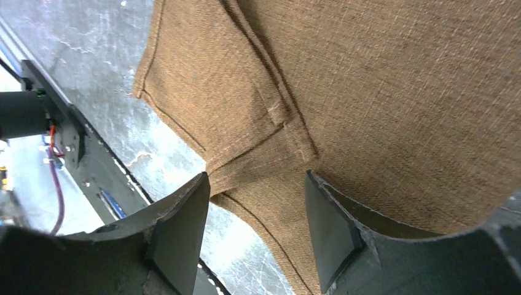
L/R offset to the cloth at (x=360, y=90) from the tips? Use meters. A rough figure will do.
The TCP must translate sideways to align with the cloth at (x=360, y=90), by 0.05 meters right.
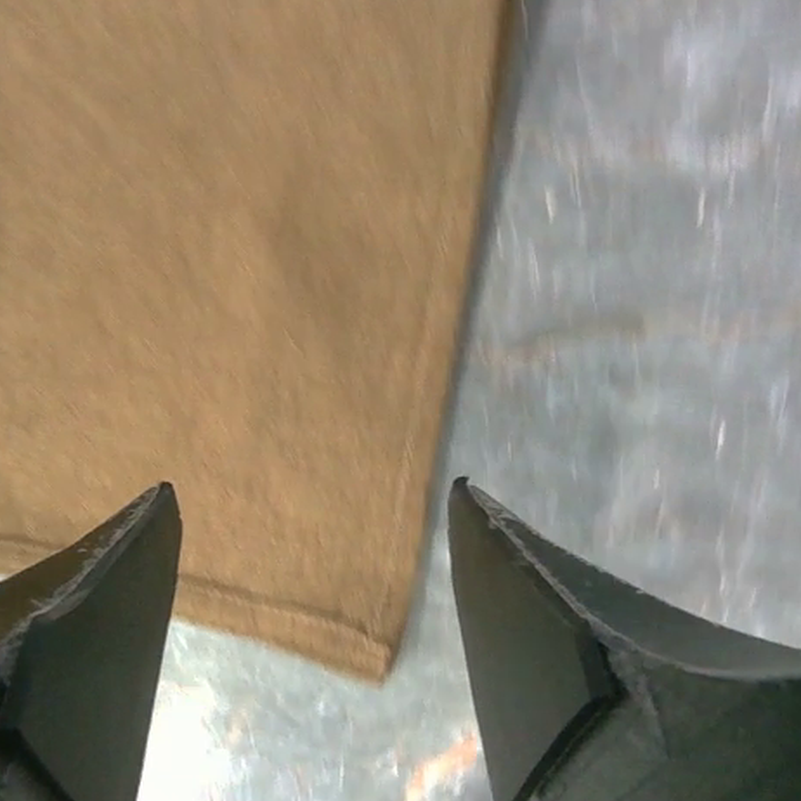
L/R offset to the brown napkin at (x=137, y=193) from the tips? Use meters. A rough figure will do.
The TCP must translate sideways to align with the brown napkin at (x=137, y=193), by 0.06 meters left.
